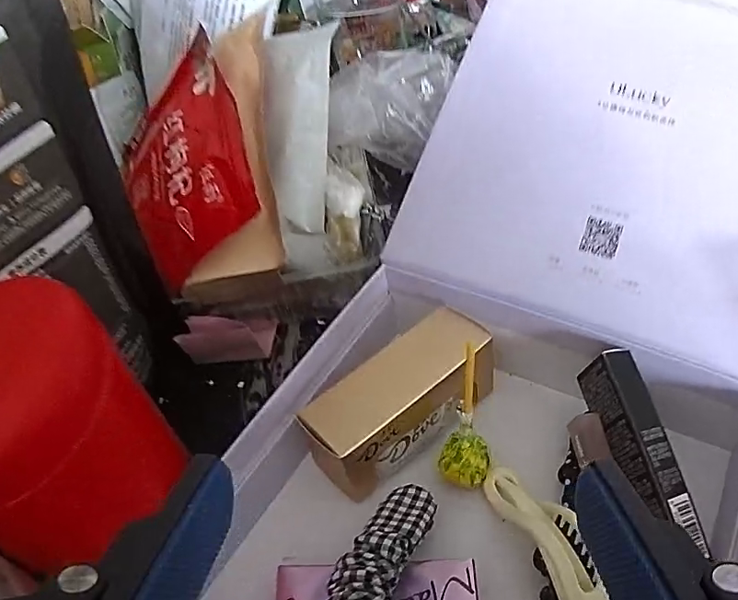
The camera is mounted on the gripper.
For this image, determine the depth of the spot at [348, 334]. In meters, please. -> 0.297 m.
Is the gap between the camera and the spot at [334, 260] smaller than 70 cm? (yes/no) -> Yes.
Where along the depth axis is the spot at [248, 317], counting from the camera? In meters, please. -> 0.347 m.
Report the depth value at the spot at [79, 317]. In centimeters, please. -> 18.7 cm.
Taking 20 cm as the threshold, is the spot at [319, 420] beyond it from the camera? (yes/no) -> Yes.
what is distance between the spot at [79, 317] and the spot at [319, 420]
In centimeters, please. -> 11.8 cm.
